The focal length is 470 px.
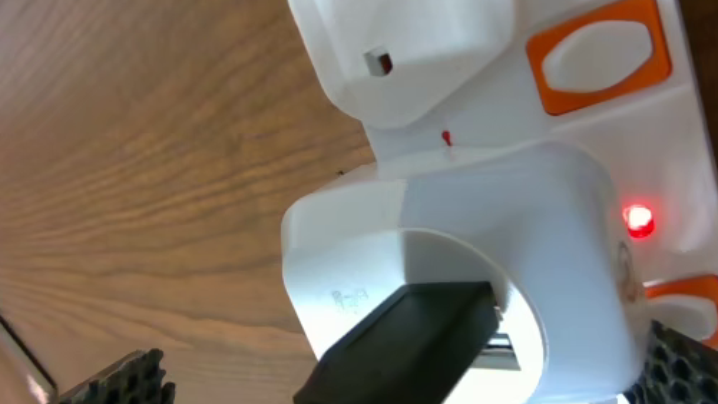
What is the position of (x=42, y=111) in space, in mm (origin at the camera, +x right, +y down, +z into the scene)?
(-178, -51, 268)

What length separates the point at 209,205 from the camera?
210 millimetres

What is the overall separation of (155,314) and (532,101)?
271mm

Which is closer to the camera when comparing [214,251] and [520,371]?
[520,371]

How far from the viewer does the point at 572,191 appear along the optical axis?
0.223 feet

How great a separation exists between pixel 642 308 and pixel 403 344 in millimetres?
46

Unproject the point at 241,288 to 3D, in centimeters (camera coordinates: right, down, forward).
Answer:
(-5.5, 4.1, 22.3)

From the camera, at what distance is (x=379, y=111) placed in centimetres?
10.6

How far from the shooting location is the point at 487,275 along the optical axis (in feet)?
0.230

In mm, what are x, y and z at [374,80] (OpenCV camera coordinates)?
(4, -27, 103)

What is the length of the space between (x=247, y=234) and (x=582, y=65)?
0.508ft

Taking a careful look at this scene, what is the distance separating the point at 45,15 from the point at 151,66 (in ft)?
0.256

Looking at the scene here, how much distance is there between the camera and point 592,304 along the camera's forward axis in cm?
6.7

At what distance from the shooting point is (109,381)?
7.8 centimetres

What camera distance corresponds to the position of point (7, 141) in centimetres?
31.3

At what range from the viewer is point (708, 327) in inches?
3.49

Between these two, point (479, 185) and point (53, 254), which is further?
point (53, 254)

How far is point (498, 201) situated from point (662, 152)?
0.119 feet

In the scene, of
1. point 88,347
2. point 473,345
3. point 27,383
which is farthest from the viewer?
point 27,383

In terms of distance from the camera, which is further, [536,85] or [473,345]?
[536,85]

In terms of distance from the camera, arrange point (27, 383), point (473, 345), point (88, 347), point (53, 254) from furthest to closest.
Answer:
point (27, 383), point (88, 347), point (53, 254), point (473, 345)

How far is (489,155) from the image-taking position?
0.272 ft
